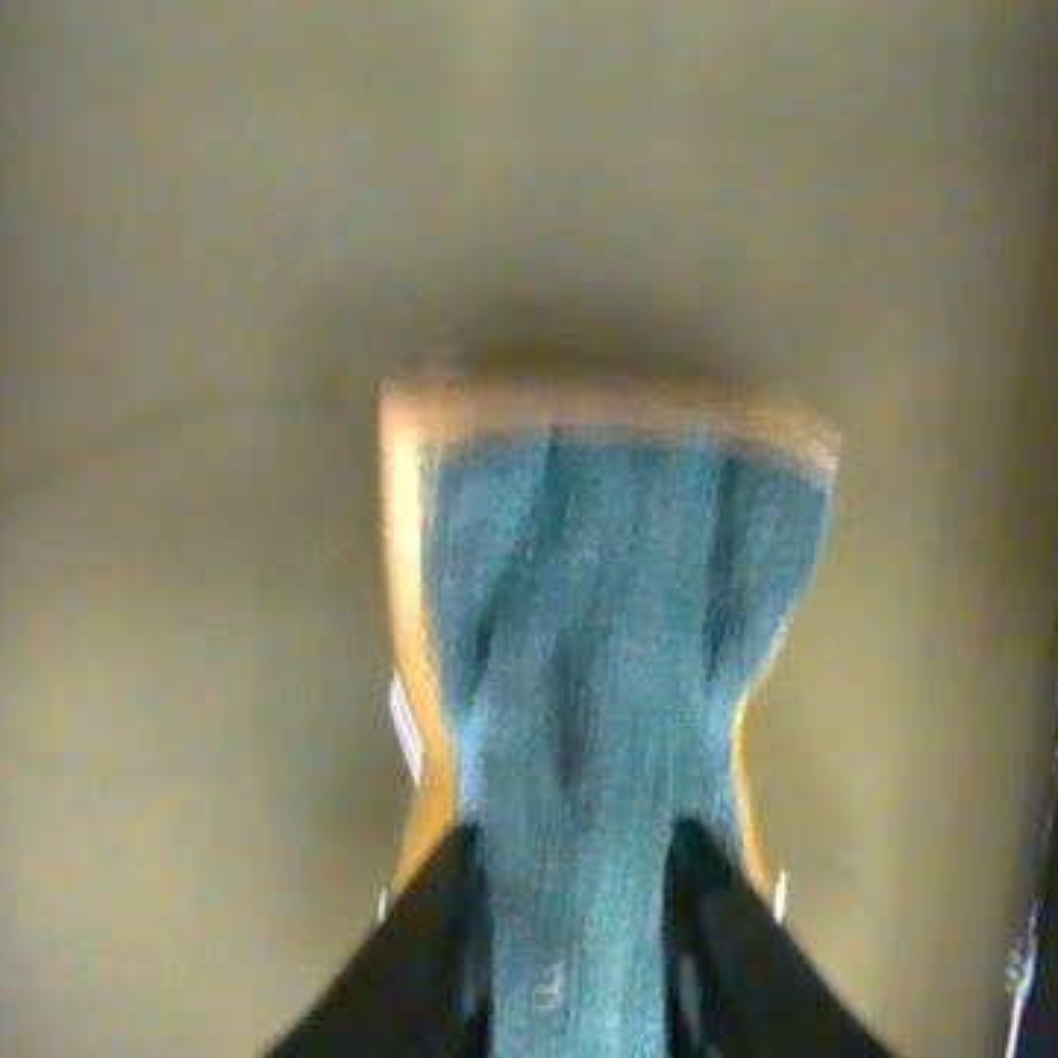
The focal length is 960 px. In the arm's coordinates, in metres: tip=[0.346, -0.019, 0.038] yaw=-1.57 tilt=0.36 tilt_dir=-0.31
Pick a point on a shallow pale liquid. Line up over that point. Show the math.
Shallow pale liquid: pixel (201, 207)
Where the gripper would land: (566, 823)
Gap right in the picture ~ -0.045 m
Gap up in the picture ~ 0.072 m
Picture right, in the arm's axes = (cos(yaw), sin(yaw)) = (cos(-1.57), sin(-1.57)) = (0.001, -1.000)
Picture up, in the arm's axes = (-sin(yaw), cos(yaw)) = (1.000, 0.001)
Move = gap right * picture right + gap up * picture up = -0.045 * (0.001, -1.000) + 0.072 * (1.000, 0.001) = (0.072, 0.045) m
Goal = tip + move = (0.346, -0.019) + (0.072, 0.045) = (0.418, 0.026) m
Length of the move = sqrt(0.072**2 + 0.045**2) = 0.085 m
Lined up before moving (within 0.02 m)? 0.085 >= 0.02, so no
